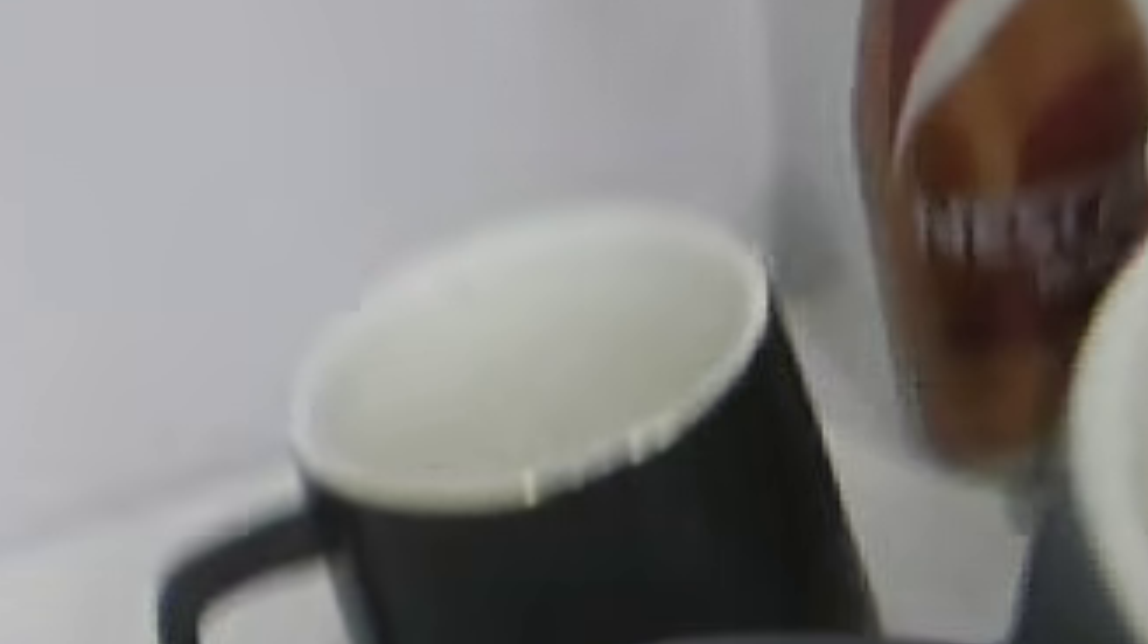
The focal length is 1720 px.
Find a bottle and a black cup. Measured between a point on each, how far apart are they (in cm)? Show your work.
Bottle: pixel (1006, 92), depth ≈ 30.7 cm
Black cup: pixel (554, 341), depth ≈ 30.8 cm
Difference in the image plane ≈ 9.1 cm
Depth difference = 30.8 − 30.7 = 0.1 cm
Total distance = √(difference in the image plane² + depth difference²) = √(9.1² + 0.1²) = 9.1 cm
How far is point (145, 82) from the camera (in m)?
0.39
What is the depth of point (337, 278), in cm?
42.3
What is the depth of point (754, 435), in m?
0.26
